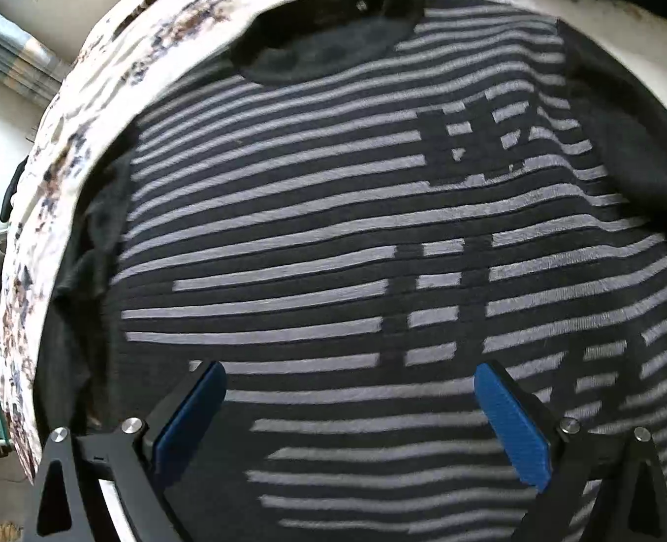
Q1. Estimate how far from the lens the surface at (523, 326) is. Tell me briefly.
A1. Somewhere near 0.150 meters.

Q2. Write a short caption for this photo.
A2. A robot gripper hovers over a dark striped top laid out on a floral-patterned fabric.

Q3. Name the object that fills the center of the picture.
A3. It is a long-sleeved striped sweater.

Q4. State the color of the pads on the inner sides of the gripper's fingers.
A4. The pads are blue.

Q5. Give me the depth of the surface at (138, 239). Answer in a sentence.
A5. It's about 0.246 meters away.

Q6. Tell me if the sweater located at (396, 253) is nearer to the camera than 0.26 meters. Write 1 for yes and 0 for no.
A6. 1

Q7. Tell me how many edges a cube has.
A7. 12 edges

